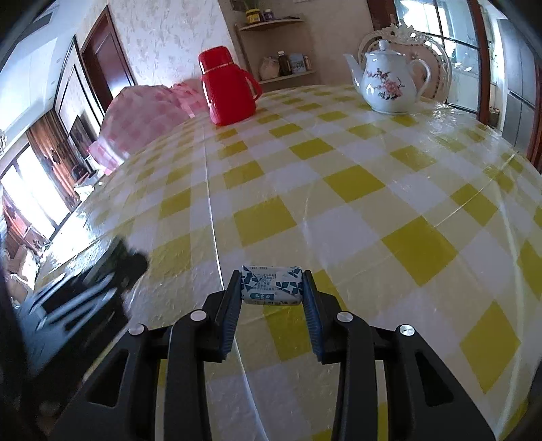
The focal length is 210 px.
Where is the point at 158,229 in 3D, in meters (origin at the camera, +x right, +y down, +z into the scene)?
(-0.157, 0.005, 0.258)

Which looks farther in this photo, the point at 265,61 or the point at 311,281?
the point at 265,61

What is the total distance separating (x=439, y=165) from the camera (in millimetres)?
207

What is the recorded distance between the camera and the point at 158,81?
1.098 m

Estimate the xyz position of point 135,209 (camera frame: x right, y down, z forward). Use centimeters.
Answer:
(-25.2, -2.8, 32.4)

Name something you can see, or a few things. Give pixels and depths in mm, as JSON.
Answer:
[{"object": "blue-and-white bar", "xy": [272, 284], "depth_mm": 112}]

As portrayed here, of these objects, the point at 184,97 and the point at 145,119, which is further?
the point at 184,97

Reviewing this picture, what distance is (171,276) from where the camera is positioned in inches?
7.57

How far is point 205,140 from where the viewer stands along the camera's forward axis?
0.478 m

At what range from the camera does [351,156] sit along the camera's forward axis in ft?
0.861

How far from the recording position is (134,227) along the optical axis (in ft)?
0.927

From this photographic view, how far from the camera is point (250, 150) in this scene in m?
0.353

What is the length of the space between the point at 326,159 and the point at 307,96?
43.1 centimetres

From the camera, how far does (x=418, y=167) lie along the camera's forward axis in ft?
0.704

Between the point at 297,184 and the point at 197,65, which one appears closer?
the point at 297,184

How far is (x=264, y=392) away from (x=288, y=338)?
42 millimetres

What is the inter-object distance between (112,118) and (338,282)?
1355 millimetres

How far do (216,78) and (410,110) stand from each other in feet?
1.628
